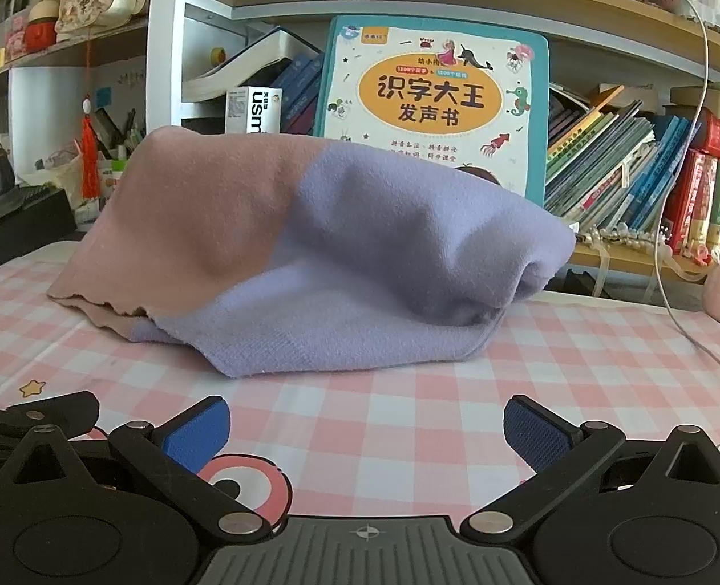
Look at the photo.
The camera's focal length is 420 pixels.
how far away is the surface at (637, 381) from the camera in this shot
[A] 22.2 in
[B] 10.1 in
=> B
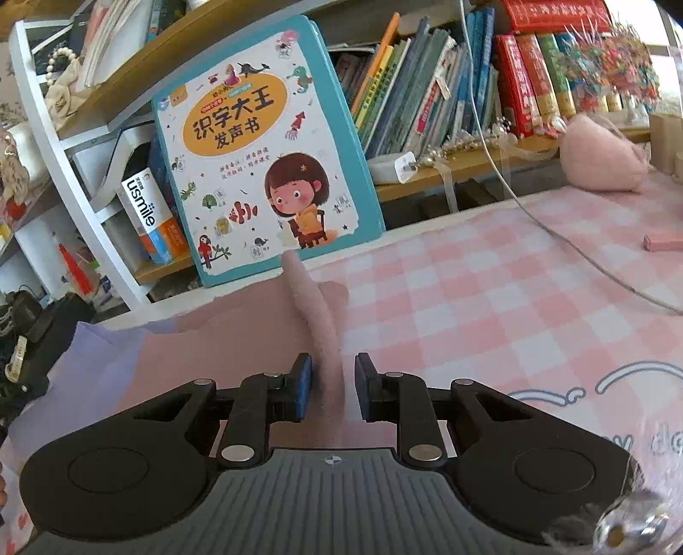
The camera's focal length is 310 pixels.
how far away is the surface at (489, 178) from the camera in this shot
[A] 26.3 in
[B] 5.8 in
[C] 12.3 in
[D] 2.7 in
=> C
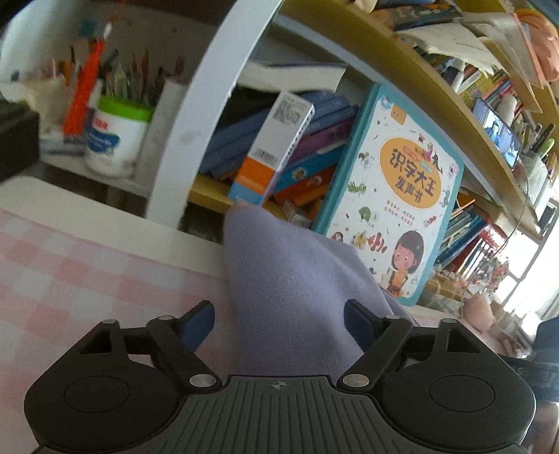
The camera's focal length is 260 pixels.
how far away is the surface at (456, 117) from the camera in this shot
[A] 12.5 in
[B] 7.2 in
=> A
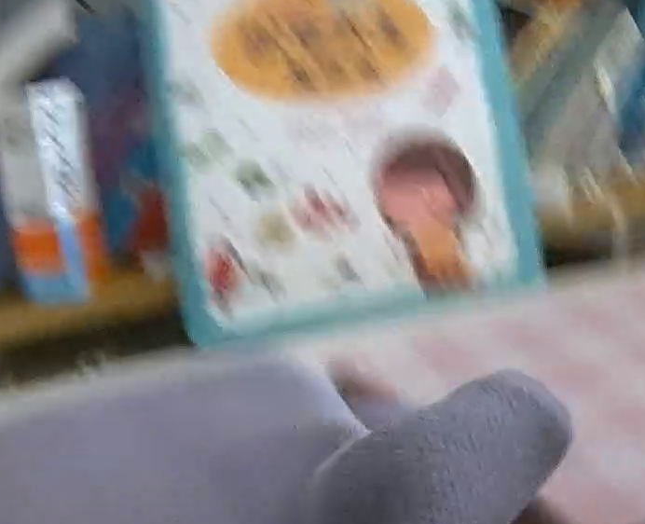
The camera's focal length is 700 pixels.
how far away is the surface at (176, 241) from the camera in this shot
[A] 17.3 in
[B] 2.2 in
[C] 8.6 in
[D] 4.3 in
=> A
